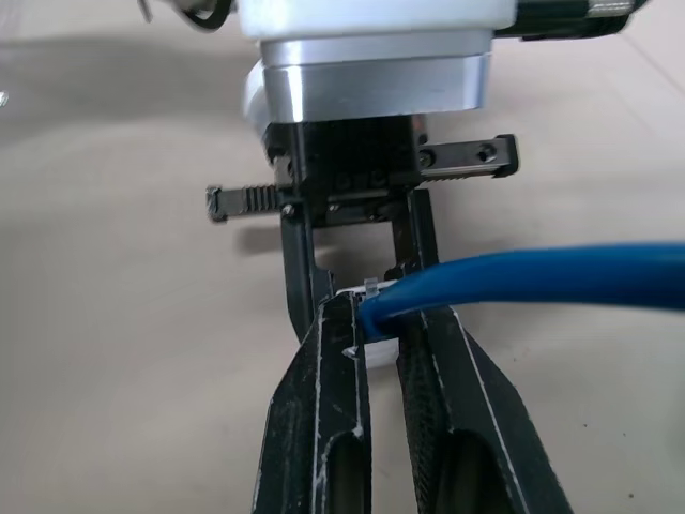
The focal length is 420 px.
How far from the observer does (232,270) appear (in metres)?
0.160

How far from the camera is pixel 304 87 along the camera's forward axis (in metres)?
0.082

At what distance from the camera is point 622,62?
9.36 inches

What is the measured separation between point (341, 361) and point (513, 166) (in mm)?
103

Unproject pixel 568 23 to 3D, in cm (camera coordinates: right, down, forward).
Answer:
(5.3, -5.3, 9.6)

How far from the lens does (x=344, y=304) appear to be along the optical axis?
0.080 m

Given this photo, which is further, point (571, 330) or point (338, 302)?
point (571, 330)

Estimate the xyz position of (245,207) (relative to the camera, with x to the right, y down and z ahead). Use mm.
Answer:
(-31, -17, 146)

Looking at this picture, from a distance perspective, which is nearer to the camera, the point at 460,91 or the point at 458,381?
the point at 458,381

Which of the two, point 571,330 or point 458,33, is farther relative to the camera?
point 571,330

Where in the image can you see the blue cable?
[514,276]

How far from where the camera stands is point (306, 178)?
4.59 inches

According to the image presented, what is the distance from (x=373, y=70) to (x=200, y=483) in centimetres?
12.1

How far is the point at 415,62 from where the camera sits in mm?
80

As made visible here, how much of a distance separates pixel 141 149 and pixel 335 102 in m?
0.140

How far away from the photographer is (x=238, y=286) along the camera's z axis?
157mm

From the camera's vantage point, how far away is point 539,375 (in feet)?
0.472

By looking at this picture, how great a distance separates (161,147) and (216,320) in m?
0.092
